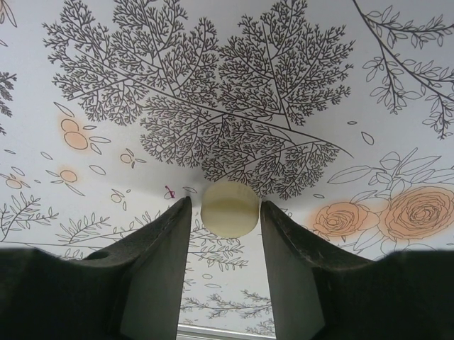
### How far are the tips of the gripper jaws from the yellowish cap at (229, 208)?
0.5 in

